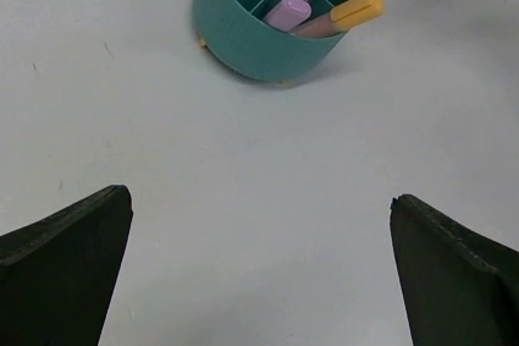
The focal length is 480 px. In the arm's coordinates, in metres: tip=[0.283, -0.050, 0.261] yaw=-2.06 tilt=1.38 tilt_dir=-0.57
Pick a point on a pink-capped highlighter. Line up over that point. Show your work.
Pink-capped highlighter: pixel (292, 11)
Going straight down, the gripper lands at: (140, 314)
Error right in the image ≈ 0.063 m
Error up in the image ≈ 0.200 m
Image right, in the arm's axes = (cos(yaw), sin(yaw)) = (cos(-2.06), sin(-2.06)) = (-0.470, -0.883)
Image up, in the arm's axes = (-sin(yaw), cos(yaw)) = (0.883, -0.470)
Move = error right · image right + error up · image up = 0.063 · (-0.470, -0.883) + 0.200 · (0.883, -0.470) = (0.147, -0.150) m
Target = tip + move = (0.283, -0.050) + (0.147, -0.150) = (0.430, -0.200) m
Distance to move = √(0.147² + (-0.150)²) = 0.210 m
Lined up before moving (within 0.02 m)? 0.210 ≥ 0.02, so no
